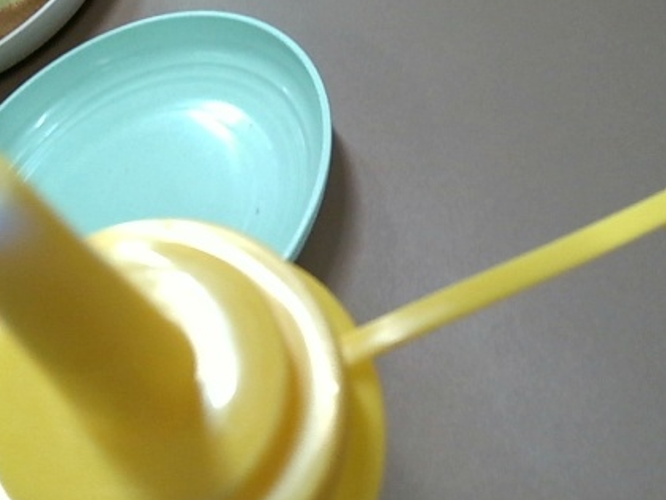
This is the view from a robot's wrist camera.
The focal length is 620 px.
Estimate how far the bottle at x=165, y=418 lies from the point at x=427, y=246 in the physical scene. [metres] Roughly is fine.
About 0.16m.
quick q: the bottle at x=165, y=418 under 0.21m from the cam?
Yes.
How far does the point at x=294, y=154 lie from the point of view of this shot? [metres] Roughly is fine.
About 0.26m.
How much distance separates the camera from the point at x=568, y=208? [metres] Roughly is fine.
About 0.22m.
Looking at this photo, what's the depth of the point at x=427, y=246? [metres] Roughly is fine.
About 0.23m.
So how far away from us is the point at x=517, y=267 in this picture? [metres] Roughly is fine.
About 0.20m.
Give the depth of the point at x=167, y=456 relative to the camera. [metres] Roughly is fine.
About 0.08m.
